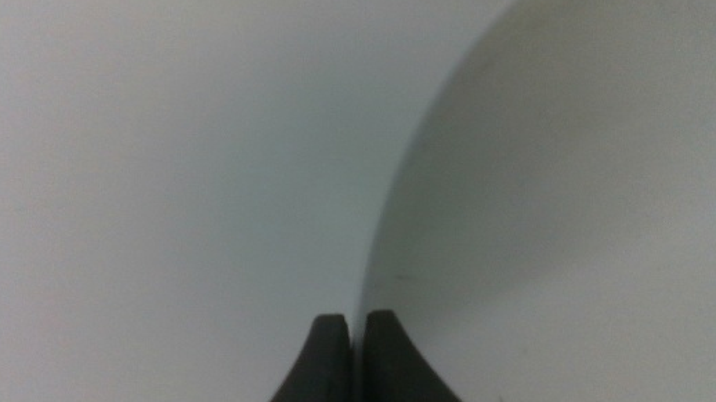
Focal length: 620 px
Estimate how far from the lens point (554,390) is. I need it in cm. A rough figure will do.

16 centimetres

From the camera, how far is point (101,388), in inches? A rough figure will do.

9 inches

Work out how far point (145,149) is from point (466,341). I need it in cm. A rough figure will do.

15 centimetres

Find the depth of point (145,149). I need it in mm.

248 millimetres

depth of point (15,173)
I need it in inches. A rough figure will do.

9 inches

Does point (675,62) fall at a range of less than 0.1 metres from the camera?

No

